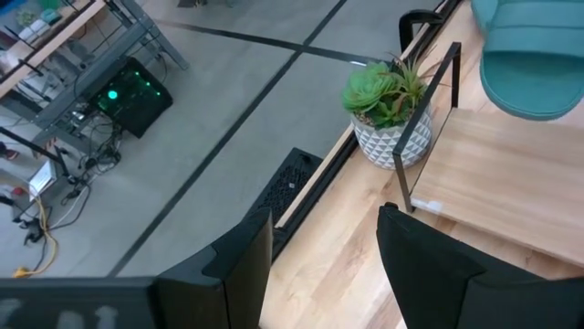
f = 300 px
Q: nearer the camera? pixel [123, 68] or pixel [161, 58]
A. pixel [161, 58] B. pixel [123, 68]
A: B.
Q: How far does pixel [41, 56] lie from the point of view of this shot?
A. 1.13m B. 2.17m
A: B.
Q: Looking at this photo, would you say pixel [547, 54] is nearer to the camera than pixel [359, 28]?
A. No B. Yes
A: B.
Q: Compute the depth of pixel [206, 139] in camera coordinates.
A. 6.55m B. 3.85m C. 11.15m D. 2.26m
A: D.
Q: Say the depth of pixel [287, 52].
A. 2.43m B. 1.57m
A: A.
